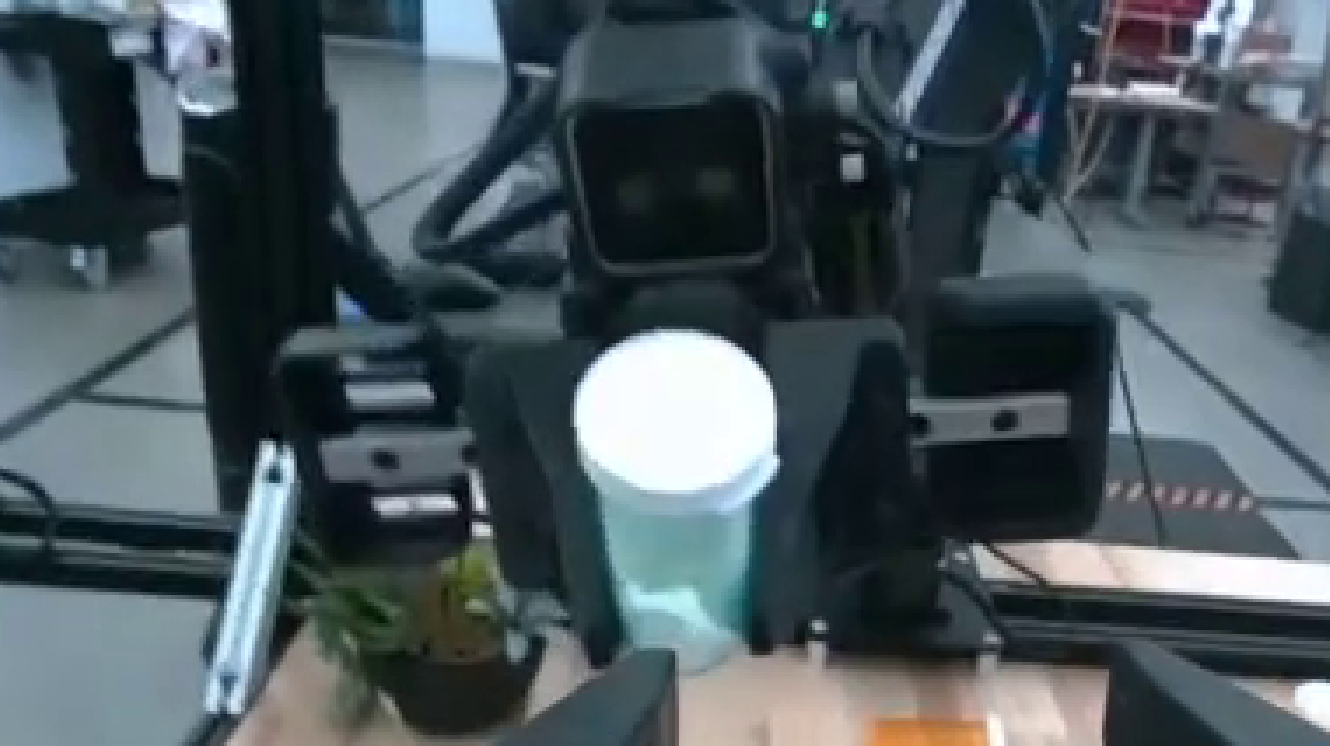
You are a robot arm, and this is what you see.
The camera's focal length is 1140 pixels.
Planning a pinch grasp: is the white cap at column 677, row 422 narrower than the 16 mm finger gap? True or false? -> false
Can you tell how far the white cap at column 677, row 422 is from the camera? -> approx. 151 mm
